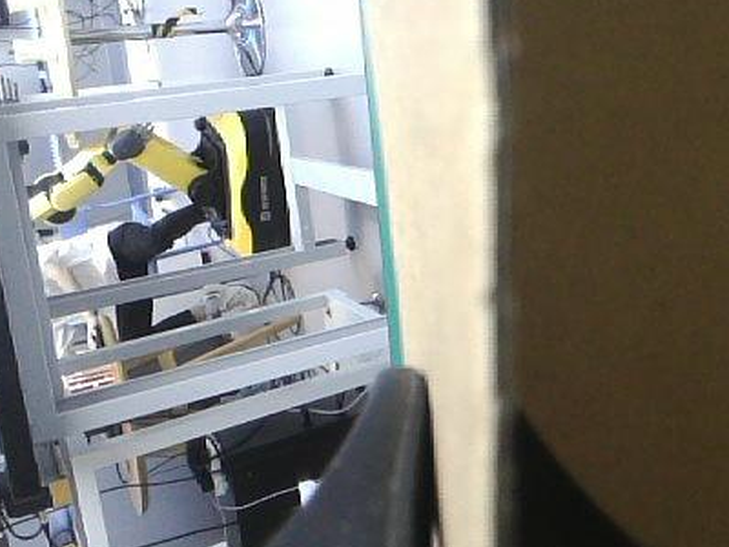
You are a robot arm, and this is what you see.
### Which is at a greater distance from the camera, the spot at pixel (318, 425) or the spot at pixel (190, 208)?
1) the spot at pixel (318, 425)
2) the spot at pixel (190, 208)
2

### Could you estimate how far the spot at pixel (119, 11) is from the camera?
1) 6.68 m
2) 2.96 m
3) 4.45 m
3

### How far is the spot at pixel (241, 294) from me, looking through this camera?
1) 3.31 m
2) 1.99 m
1

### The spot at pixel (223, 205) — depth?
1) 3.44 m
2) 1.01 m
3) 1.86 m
1

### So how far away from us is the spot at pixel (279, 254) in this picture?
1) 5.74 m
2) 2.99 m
2

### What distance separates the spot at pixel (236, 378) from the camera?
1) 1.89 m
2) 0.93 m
1

